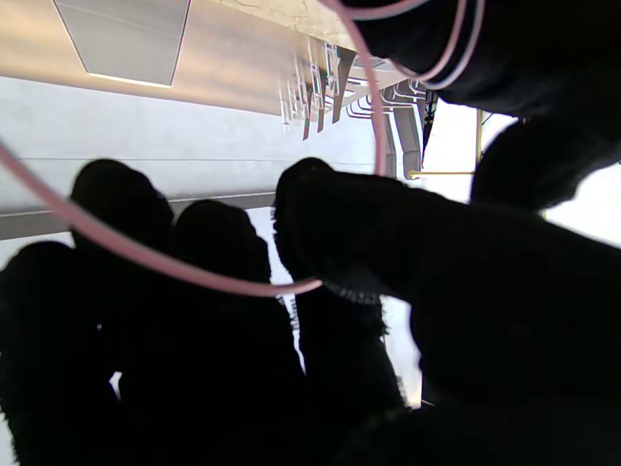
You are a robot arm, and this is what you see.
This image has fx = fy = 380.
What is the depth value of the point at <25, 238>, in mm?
393 mm.

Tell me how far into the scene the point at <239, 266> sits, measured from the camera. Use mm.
89 mm.

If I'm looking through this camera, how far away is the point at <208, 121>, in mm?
596 mm.

